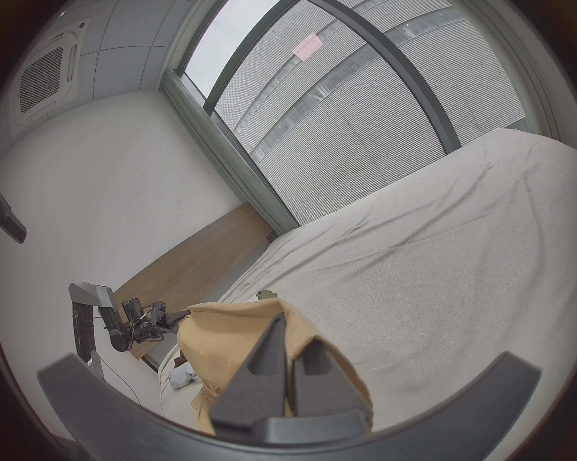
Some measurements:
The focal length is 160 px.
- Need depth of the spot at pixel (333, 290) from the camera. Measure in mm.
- It's about 419 mm away.
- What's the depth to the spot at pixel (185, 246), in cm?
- Looks like 100.1 cm.
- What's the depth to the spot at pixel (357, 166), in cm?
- Somewhere near 103.8 cm.
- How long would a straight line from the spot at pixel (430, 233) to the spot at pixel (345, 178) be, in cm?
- I get 89.3 cm.
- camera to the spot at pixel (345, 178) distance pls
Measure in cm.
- That's 112.3 cm.
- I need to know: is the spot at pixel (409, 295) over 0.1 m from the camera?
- yes
